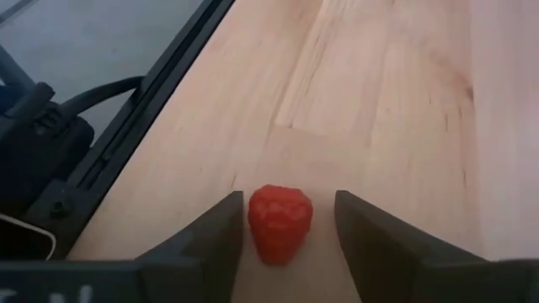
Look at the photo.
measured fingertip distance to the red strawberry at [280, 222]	28 mm
